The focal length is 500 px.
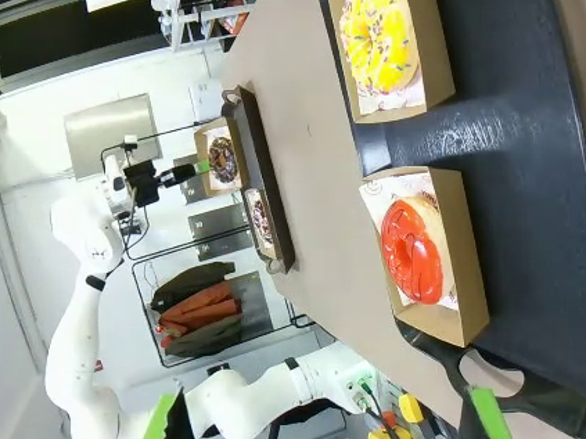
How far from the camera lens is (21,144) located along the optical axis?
401.1 centimetres

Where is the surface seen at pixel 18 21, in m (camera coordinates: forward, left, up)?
(3.951, 2.544, 1.881)

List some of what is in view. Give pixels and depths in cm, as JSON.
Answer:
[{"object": "yellow donut", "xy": [381, 31], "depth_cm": 36.5}]

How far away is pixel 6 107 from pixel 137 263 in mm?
1901

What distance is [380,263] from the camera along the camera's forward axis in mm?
596

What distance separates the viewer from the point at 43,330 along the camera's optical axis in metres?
4.12

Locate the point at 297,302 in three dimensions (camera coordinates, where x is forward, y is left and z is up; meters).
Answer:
(1.100, -0.009, -0.183)

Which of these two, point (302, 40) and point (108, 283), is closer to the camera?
point (302, 40)

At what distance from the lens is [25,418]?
3.16 m

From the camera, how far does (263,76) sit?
85.8cm

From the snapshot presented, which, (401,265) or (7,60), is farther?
(7,60)

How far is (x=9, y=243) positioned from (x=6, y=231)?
0.10m

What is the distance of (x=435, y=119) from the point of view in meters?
0.39

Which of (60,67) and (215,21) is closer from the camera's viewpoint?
(215,21)

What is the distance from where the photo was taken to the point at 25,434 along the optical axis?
3.06 metres

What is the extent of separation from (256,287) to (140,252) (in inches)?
43.44

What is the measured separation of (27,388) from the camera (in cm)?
340.1

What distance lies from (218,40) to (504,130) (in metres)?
4.43
